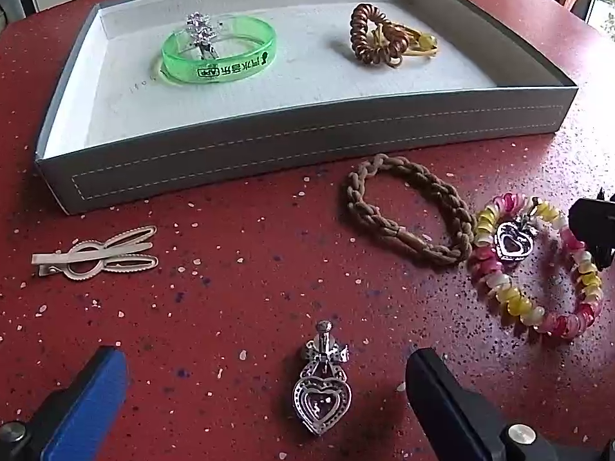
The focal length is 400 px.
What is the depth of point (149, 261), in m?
0.154
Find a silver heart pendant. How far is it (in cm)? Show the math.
Location: (322, 397)
Edge pixels: (299, 377), (346, 377)
Span in pixels = 346 - 299 = 47 px
Physical span ≈ 1.5 cm
Distance from the camera = focal length * physical span / span in pixels = 400 * 1.5 / 47 = 12.8 cm
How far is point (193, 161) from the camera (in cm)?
16.1
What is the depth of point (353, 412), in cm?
11.7
